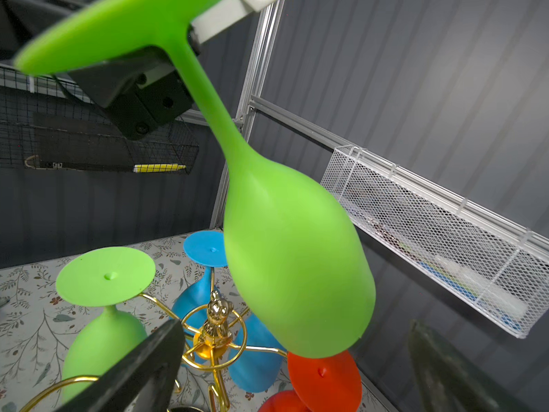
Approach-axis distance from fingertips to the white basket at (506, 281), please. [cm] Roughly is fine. Approximately 18 cm.
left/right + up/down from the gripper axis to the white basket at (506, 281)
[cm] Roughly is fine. It's 30 cm right and 15 cm down in the gripper's frame.
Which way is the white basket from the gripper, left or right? Pretty sure it's right.
